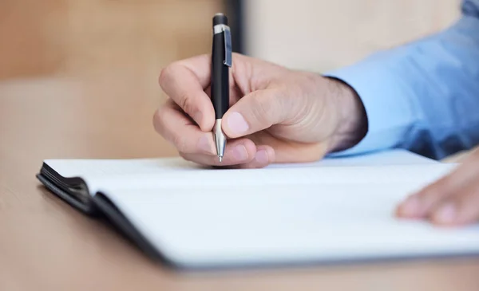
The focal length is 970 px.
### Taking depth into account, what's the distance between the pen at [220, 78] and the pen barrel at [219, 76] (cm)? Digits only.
0.2

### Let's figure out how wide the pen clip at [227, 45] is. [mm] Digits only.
6

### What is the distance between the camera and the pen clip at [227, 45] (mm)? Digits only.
854

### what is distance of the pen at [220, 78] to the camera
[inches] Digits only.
33.4

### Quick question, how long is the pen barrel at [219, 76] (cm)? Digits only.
7.4

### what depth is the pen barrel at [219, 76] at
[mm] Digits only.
849

